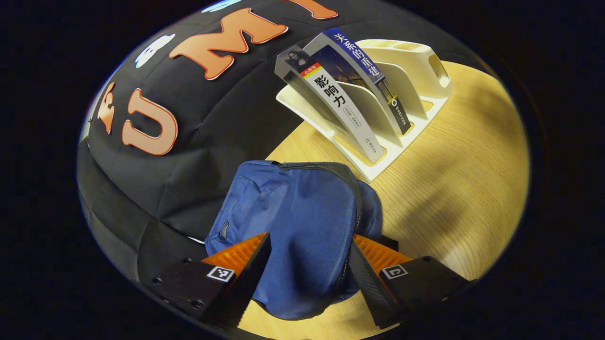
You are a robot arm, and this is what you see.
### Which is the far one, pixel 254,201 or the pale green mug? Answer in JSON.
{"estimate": null}

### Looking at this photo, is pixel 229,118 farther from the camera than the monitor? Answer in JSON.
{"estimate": null}

### At which pixel can you see a shelf, and how far away, in centimetres? Answer in JSON.
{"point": [381, 114], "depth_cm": 18.4}

### Along the viewing direction, how far away is pixel 274,115? Report lengths in centimetres. Answer in JSON.
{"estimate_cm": 55.9}

### how far is pixel 185,138 from pixel 228,148 in real life
Report lengths in centimetres. Answer in JSON.
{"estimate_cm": 20.2}

